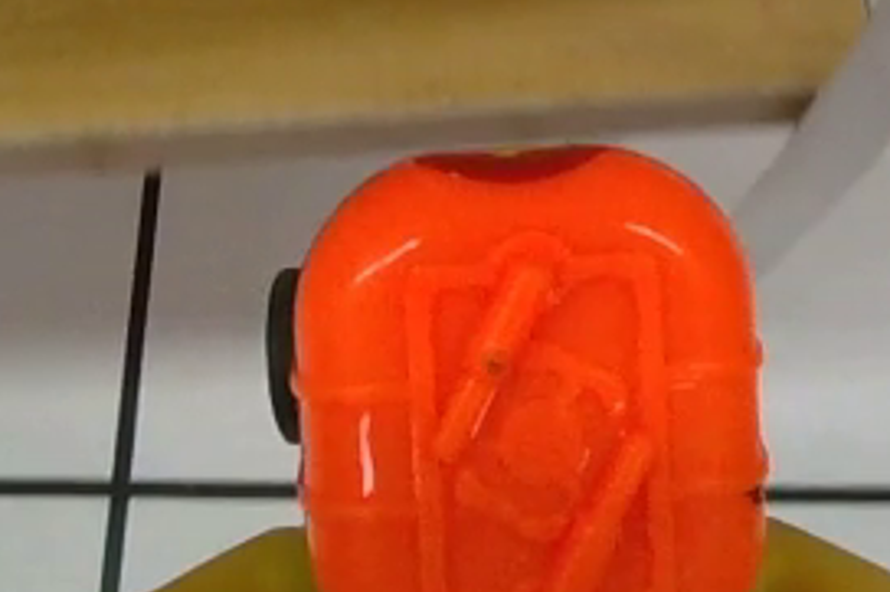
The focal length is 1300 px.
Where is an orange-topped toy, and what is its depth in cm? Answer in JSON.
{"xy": [528, 328], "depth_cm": 6.4}
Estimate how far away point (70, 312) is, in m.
0.29
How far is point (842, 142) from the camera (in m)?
0.14
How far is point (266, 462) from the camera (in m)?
0.28
